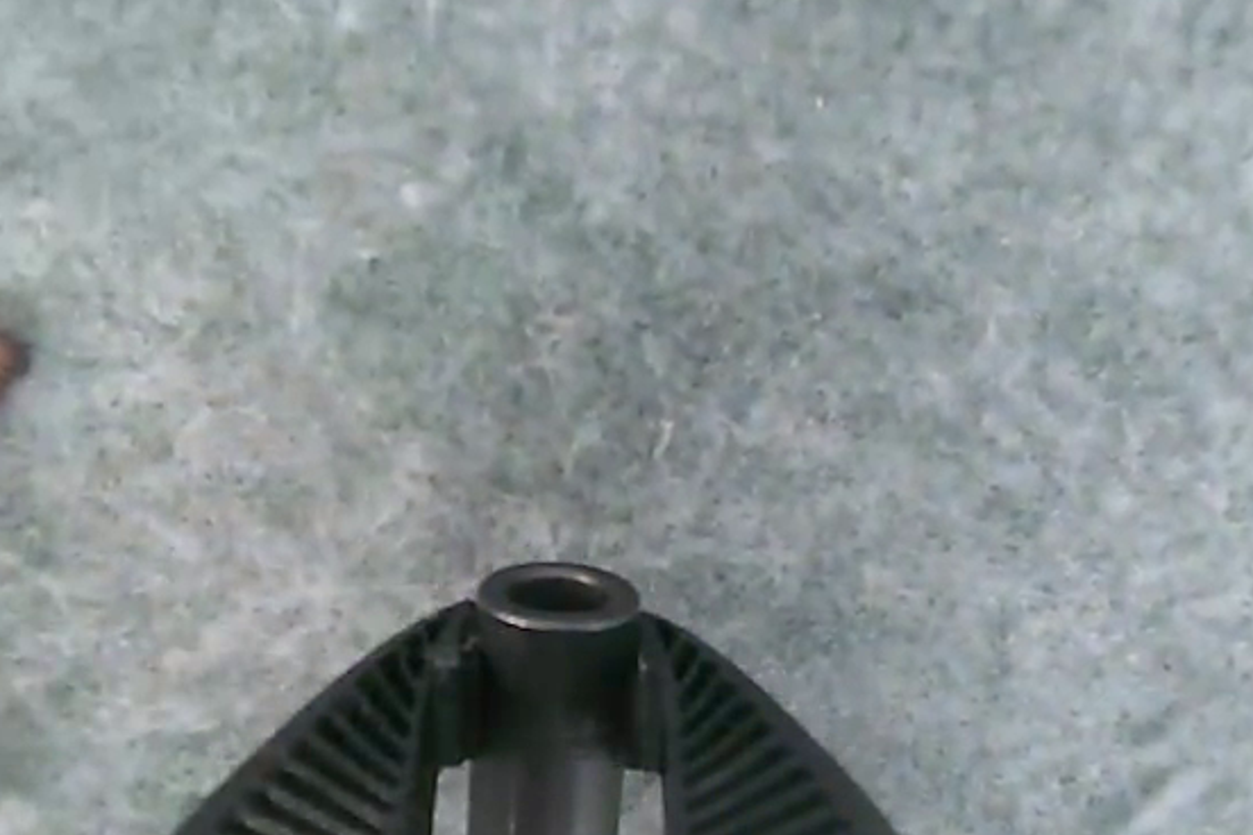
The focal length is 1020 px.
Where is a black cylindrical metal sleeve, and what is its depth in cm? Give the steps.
Location: (559, 631)
Opposite edges: (482, 728), (628, 732)
Size in the image = √((628 − 482)² + (732 − 728)²) = 146 px
Real size ≈ 1.7 cm
Depth = focal length × real size ÷ size in the image = 1020 × 1.7 ÷ 146 = 11.9 cm
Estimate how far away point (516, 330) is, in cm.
13.4
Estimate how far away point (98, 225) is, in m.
0.130
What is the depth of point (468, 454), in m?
0.134
